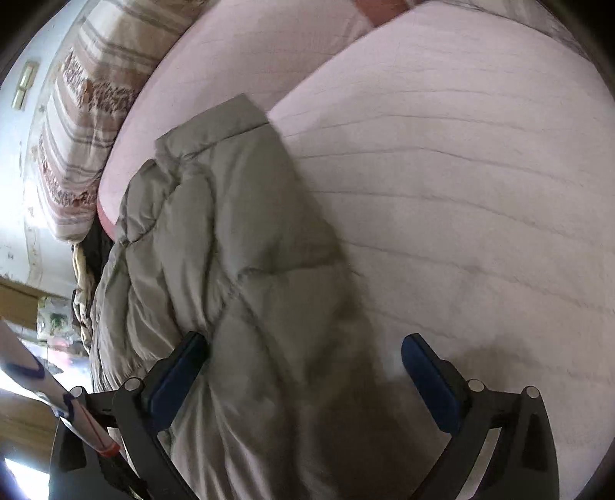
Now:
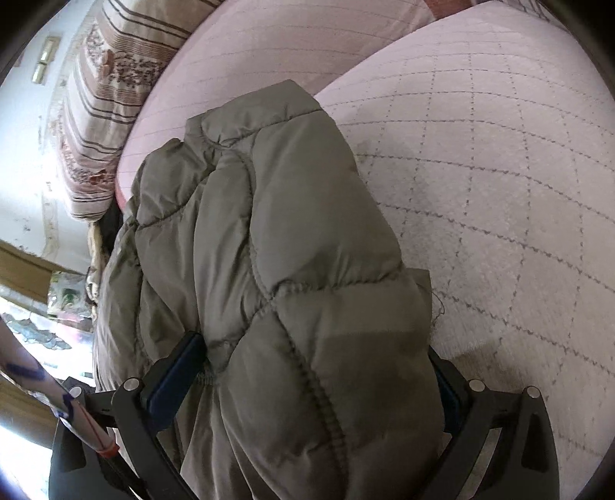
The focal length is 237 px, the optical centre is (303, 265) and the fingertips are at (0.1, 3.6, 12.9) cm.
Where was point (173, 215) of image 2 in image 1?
[152, 229]
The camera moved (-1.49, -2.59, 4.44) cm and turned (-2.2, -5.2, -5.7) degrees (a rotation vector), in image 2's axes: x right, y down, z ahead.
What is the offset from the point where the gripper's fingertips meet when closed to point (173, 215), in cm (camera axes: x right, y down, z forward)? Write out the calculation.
Same point in image 1: (152, 229)
Lens distortion: too large to triangulate
Depth by eye ≈ 11.7 cm
Right of the camera ≈ -7.3 cm
Down from the camera ≈ -2.8 cm
From the fingertips = (right, down, depth) - fingertips = (-7.3, -2.8, 11.7) - (0.1, 3.6, 12.9) = (-7.4, -6.4, -1.2) cm
Would the fingertips close on that exact spot? no
